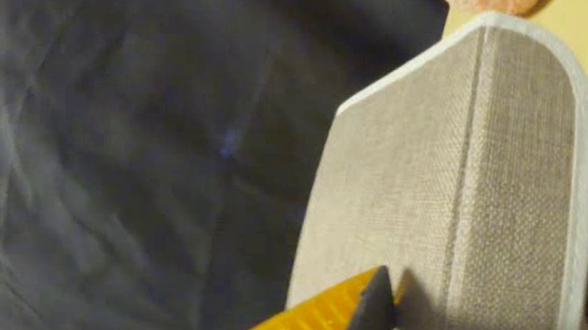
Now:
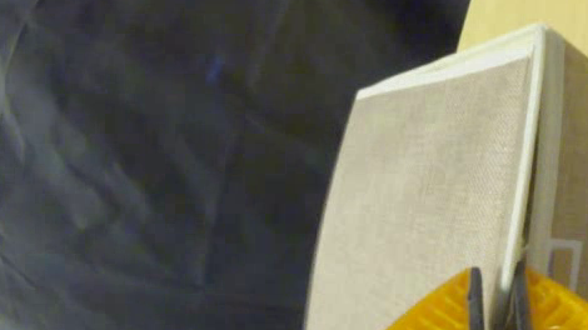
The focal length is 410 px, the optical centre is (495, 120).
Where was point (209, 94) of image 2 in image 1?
[198, 155]
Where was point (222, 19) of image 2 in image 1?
[206, 86]
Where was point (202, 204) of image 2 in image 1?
[195, 257]
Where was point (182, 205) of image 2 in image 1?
[177, 257]
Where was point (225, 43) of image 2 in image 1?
[211, 108]
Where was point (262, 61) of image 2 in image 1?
[245, 125]
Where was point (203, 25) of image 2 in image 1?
[189, 92]
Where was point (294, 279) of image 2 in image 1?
out of view
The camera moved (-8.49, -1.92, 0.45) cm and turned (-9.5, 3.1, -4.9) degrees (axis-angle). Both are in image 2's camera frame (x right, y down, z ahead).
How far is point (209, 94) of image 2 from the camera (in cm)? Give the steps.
Match in image 1: (198, 155)
Lens distortion: too large to triangulate
Estimated depth ≈ 52.5 cm
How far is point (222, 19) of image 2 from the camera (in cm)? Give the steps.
Match in image 1: (206, 86)
Lens distortion: too large to triangulate
Estimated depth ≈ 52.3 cm
